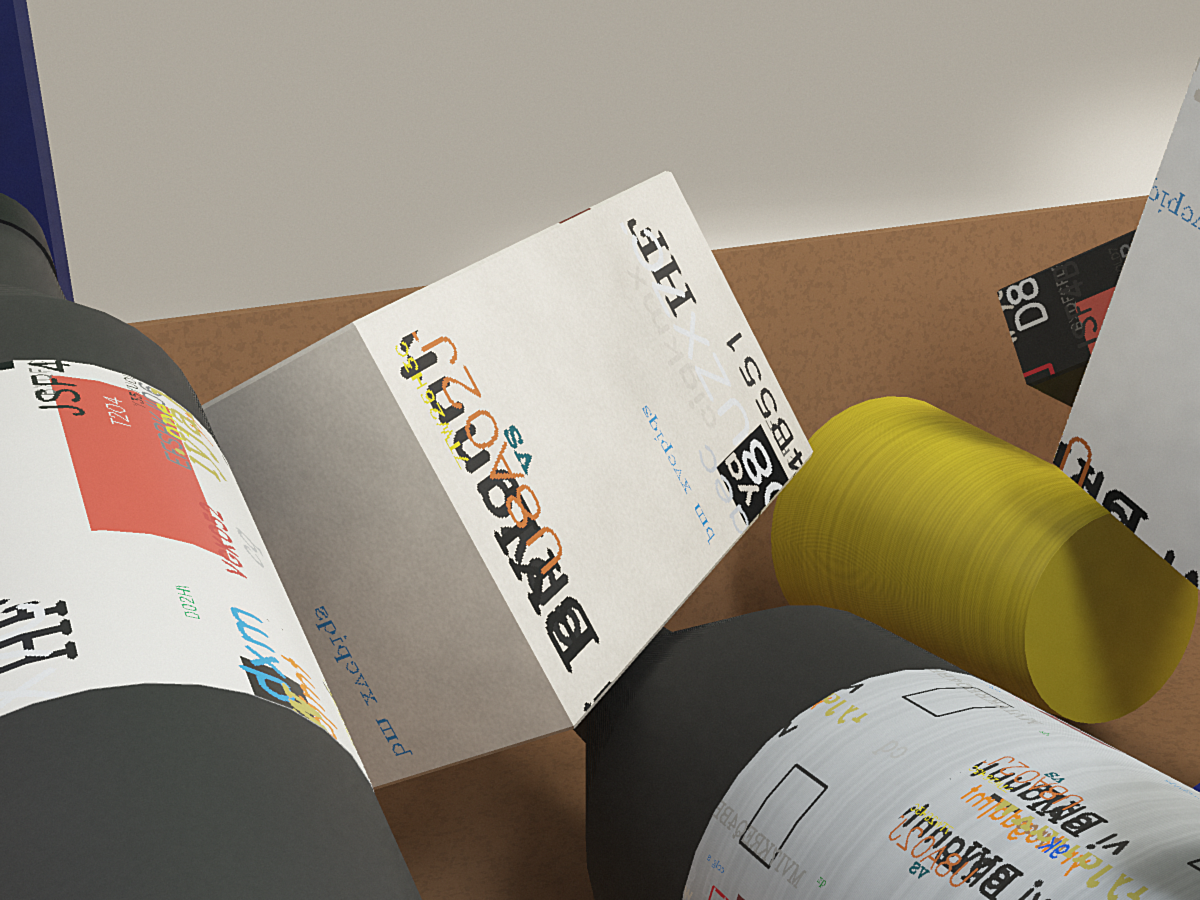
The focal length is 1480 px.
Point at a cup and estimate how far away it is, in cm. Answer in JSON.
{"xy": [980, 560], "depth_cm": 35.5}
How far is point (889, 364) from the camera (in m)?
0.476
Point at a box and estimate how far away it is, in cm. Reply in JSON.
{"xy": [511, 478], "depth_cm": 25.0}
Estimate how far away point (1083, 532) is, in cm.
34.2
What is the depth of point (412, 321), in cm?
24.3
